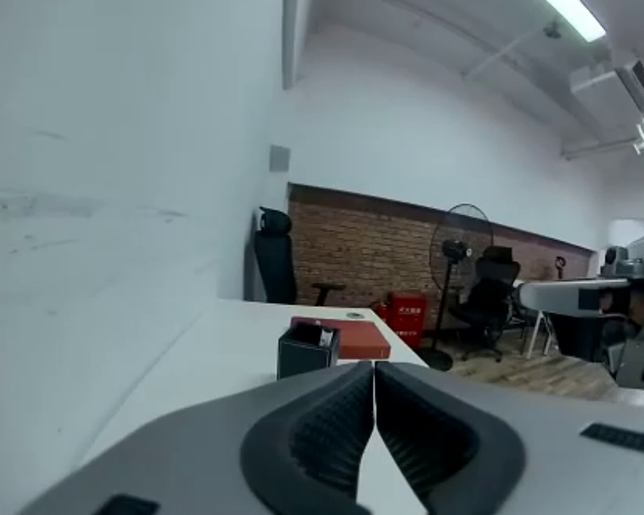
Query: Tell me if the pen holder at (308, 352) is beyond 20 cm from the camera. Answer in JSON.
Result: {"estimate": true}
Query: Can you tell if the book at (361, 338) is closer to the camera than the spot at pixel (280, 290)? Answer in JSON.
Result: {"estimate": true}
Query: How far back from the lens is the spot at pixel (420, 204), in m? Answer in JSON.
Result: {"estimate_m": 2.096}
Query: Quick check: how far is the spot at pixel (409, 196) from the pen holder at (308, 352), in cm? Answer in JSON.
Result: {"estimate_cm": 204.5}
